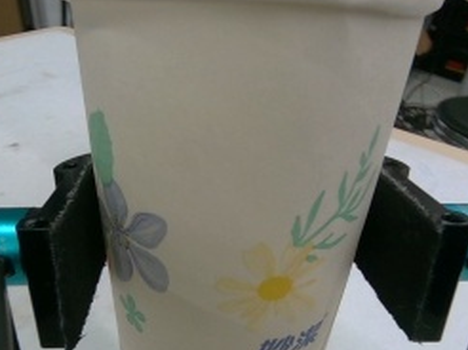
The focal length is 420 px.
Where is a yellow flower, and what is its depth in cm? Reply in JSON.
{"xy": [271, 295], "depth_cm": 6.9}
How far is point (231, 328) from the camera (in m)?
0.07
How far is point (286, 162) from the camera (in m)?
0.06
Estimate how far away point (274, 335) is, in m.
0.07
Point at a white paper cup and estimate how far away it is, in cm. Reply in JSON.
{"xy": [246, 69], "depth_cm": 5.3}
